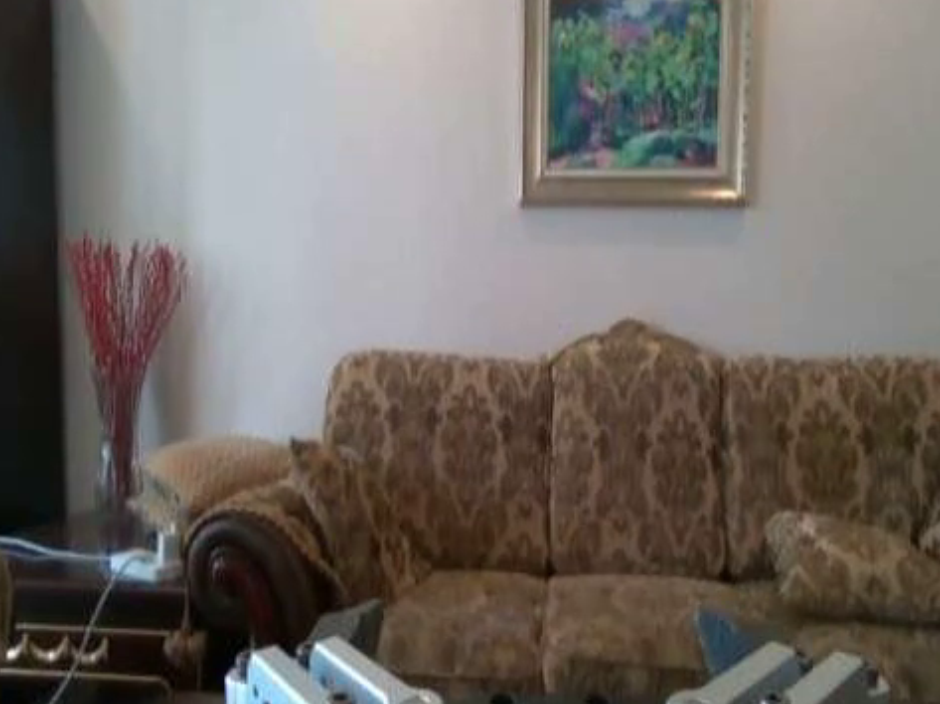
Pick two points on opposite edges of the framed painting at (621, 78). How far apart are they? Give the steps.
True span ≈ 76.6 cm
Opposite edges: (525, 77), (748, 81)
Span in pixels = √((748 − 525)² + (81 − 77)²) = 223 px
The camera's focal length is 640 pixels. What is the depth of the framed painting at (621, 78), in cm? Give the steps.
Distance from the camera = focal length × true span / span in pixels = 640 × 76.6 / 223 = 219.8 cm
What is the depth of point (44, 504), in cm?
237.2
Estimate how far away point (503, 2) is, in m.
2.268
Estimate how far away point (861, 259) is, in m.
2.210
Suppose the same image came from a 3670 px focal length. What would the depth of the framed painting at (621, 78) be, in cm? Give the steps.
Distance from the camera = focal length × true span / span in pixels = 3670 × 76.6 / 223 = 1260.6 cm
